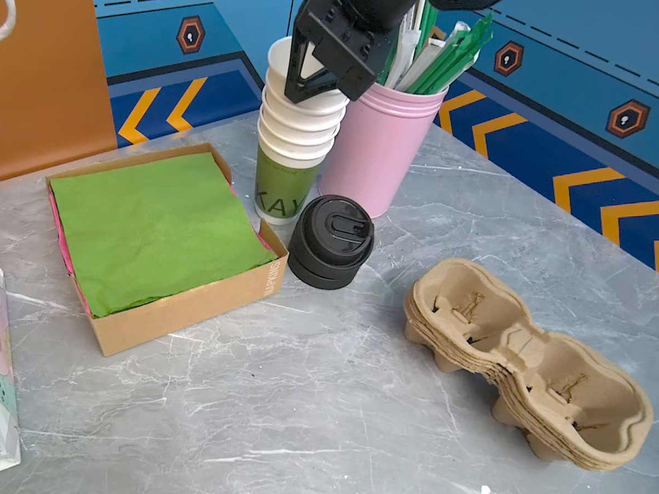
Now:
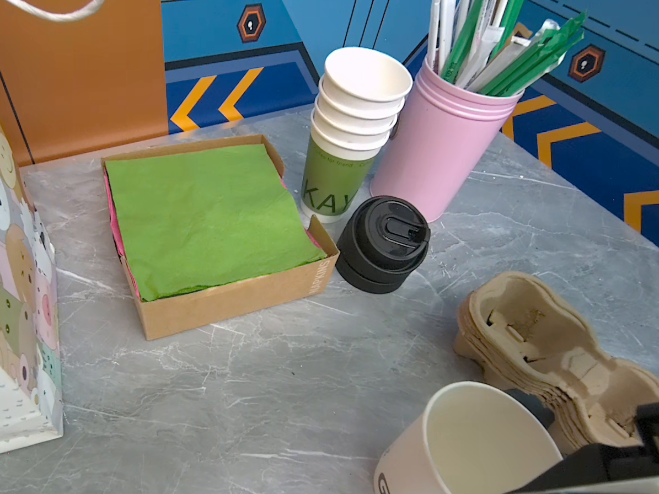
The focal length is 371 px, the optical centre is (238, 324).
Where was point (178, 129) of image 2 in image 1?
[128, 142]
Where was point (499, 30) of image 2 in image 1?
[418, 33]
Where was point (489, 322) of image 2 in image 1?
[435, 308]
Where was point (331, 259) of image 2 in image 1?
[281, 260]
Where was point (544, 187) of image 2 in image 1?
[481, 176]
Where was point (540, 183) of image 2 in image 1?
[477, 172]
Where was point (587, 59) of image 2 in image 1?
[509, 55]
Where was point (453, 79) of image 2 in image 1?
[383, 81]
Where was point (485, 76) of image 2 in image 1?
[410, 77]
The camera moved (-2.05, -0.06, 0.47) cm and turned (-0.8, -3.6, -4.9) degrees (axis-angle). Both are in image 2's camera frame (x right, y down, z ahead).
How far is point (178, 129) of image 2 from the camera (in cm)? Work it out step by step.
Same point in image 1: (128, 142)
Lens distortion: small, but non-square pixels can throw off triangulation
Estimated depth ≈ 59.2 cm
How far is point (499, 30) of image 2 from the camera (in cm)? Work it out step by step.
Same point in image 1: (418, 33)
Lens distortion: small, but non-square pixels can throw off triangulation
Estimated depth ≈ 36.5 cm
